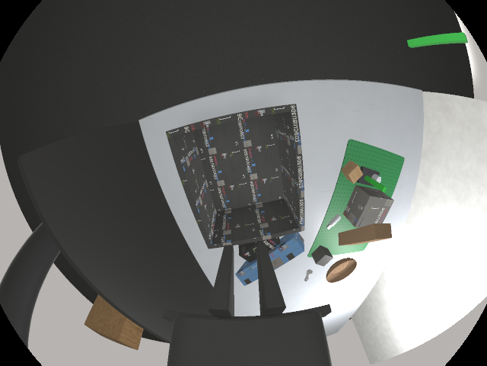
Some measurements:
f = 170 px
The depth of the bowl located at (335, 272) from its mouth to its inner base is 27 mm.
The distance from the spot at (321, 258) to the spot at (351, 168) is 247 mm.
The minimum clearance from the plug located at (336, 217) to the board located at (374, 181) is 93 mm.
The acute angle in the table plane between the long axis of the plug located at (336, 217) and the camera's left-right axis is 52°.
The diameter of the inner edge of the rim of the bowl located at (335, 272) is 114 mm.
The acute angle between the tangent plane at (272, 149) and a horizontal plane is 0°.
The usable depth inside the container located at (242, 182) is 98 mm.
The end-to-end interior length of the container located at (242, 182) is 173 mm.
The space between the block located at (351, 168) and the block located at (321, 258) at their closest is 200 mm.
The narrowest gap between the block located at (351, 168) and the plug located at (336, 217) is 94 mm.
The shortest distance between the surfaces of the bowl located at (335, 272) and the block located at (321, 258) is 60 mm.
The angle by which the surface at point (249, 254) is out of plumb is 89°.
